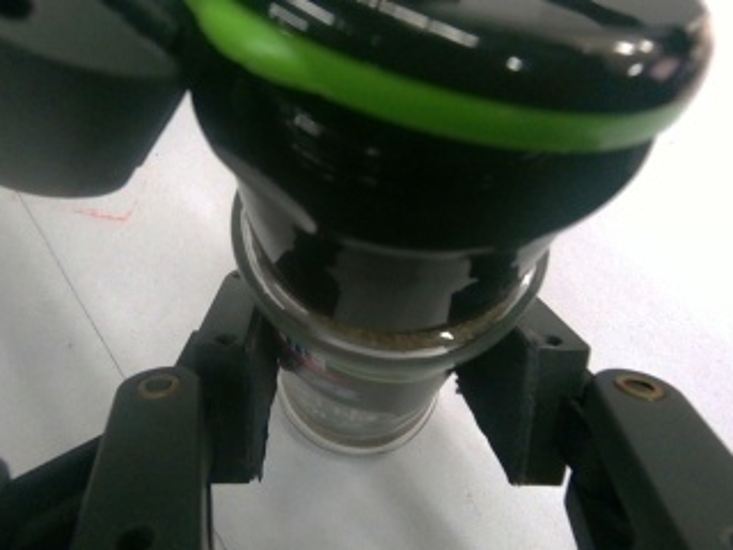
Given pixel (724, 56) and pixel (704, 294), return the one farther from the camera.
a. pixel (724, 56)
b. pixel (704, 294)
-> a.
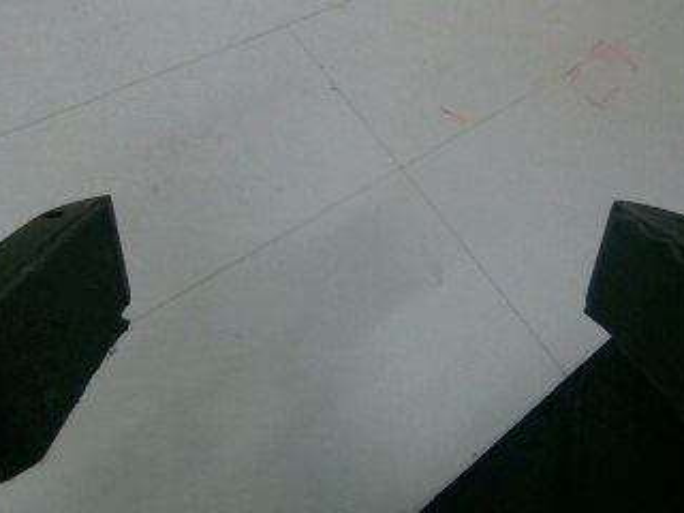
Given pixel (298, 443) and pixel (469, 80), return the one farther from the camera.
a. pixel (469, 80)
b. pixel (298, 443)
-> a.
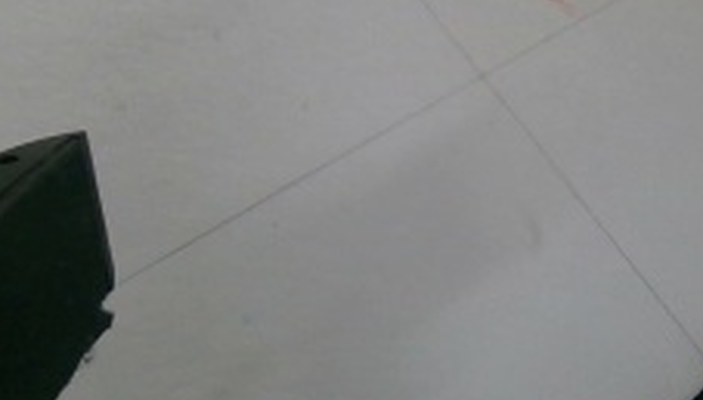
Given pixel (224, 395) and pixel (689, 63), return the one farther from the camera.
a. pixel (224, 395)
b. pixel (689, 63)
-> b.
